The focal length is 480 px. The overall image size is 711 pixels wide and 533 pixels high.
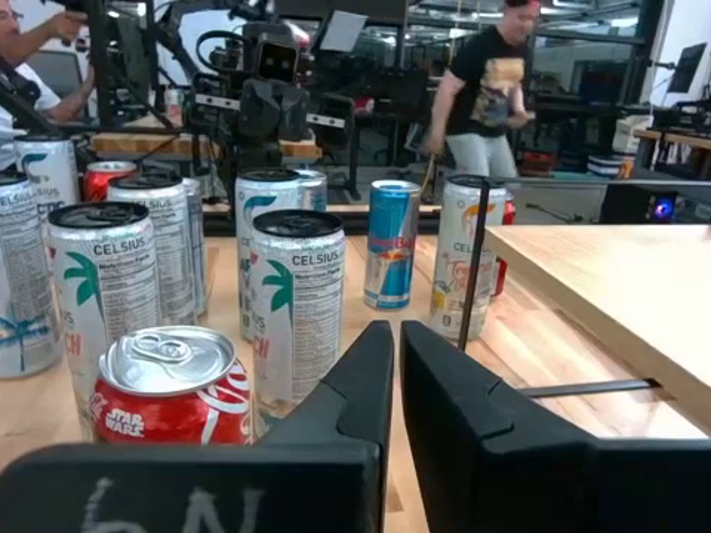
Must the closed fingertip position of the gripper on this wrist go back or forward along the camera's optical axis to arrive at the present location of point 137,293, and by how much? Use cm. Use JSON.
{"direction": "forward", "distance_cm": 17.8}

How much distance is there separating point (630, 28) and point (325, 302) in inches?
187.00

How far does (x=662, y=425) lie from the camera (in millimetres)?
343

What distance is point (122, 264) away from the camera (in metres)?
0.273

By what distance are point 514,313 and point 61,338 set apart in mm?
416

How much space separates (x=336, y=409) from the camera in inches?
2.61

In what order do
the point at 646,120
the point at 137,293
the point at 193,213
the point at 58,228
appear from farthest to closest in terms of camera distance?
1. the point at 646,120
2. the point at 193,213
3. the point at 137,293
4. the point at 58,228

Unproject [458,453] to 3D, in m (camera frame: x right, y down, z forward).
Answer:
(0.014, 0.025, 0.065)

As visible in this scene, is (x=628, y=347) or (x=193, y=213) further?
(x=193, y=213)

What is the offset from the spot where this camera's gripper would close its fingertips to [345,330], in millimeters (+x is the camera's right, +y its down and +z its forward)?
(-20, 41, 328)

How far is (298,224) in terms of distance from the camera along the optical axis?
292mm

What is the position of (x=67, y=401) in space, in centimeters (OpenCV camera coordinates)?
(-22.0, 10.4, 36.8)

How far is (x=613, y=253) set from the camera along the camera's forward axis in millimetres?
304

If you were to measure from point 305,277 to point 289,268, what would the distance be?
0.011 m

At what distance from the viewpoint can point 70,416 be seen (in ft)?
1.159

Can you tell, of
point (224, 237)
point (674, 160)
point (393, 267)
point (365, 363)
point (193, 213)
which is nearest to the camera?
point (365, 363)

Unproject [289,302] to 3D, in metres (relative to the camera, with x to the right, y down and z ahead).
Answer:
(-0.039, 0.021, 0.286)

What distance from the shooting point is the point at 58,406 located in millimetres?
363

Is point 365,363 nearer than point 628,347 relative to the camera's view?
Yes

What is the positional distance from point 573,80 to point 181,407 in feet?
15.487

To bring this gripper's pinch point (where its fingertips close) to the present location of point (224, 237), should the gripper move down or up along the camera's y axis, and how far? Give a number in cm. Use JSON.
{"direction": "up", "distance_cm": 5.5}

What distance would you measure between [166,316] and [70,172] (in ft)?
0.906

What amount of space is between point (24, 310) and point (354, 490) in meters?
0.422

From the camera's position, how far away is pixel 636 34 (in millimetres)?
3912

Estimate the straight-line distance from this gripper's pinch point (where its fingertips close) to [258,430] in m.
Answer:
0.238

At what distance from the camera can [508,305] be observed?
0.497 meters

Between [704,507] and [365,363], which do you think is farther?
[365,363]
